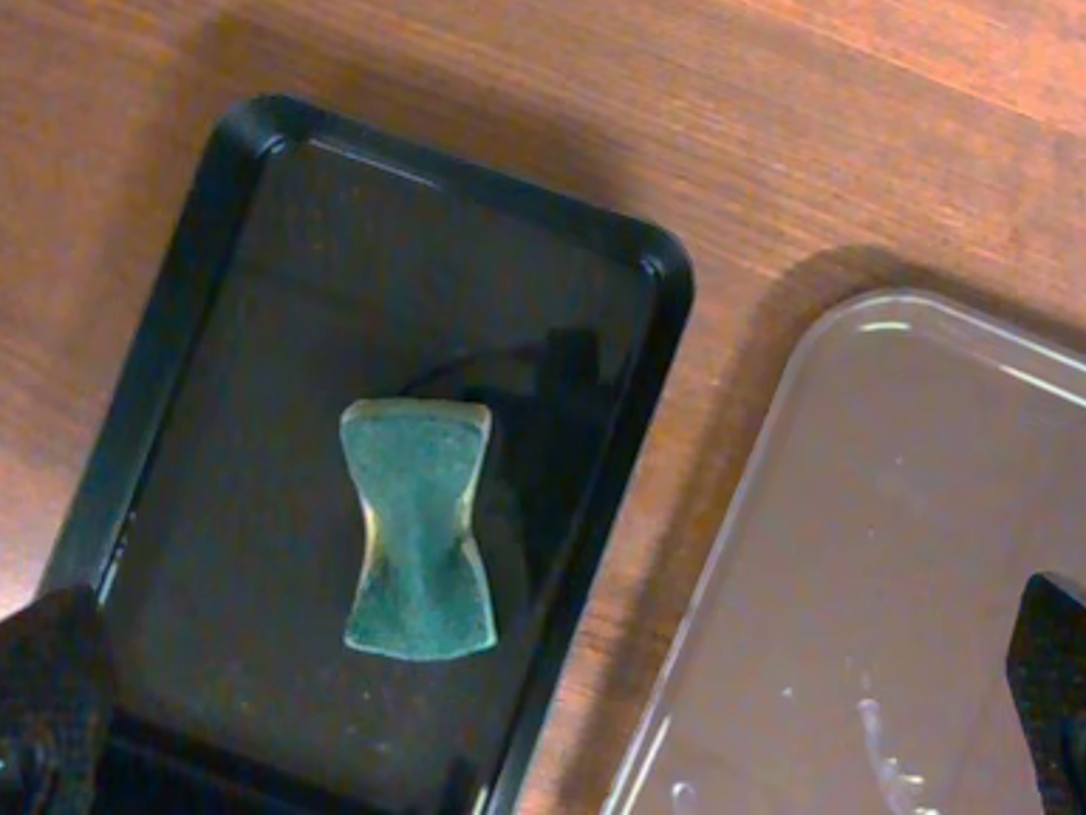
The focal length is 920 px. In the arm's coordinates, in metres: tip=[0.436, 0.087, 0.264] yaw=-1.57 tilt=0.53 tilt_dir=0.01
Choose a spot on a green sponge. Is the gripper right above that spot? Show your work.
Green sponge: at (411, 442)
Where the gripper would land: (565, 443)
Offset right in the image: about -0.056 m
Offset up in the image: about 0.002 m
Image right, in the arm's axes = (cos(yaw), sin(yaw)) = (cos(-1.57), sin(-1.57)) = (0.001, -1.000)
Image up, in the arm's axes = (-sin(yaw), cos(yaw)) = (1.000, 0.001)
Move = offset right * image right + offset up * image up = -0.056 * (0.001, -1.000) + 0.002 * (1.000, 0.001) = (0.002, 0.056) m
Goal = tip + move = (0.436, 0.087) + (0.002, 0.056) = (0.438, 0.143) m
Length of the move = sqrt(0.002^2 + 0.056^2) = 0.056 m
Lined up (within 0.02 m)? 0.056 >= 0.02, so no
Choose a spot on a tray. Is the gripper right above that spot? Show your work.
Tray: at (380, 275)
Where the gripper would land: (565, 443)
Offset right in the image: about -0.075 m
Offset up in the image: about 0.066 m
Image right, in the arm's axes = (cos(yaw), sin(yaw)) = (cos(-1.57), sin(-1.57)) = (0.001, -1.000)
Image up, in the arm's axes = (-sin(yaw), cos(yaw)) = (1.000, 0.001)
Move = offset right * image right + offset up * image up = -0.075 * (0.001, -1.000) + 0.066 * (1.000, 0.001) = (0.066, 0.075) m
Goal = tip + move = (0.436, 0.087) + (0.066, 0.075) = (0.502, 0.162) m
Length of the move = sqrt(0.066^2 + 0.075^2) = 0.100 m
Lined up (within 0.02 m)? 0.100 >= 0.02, so no
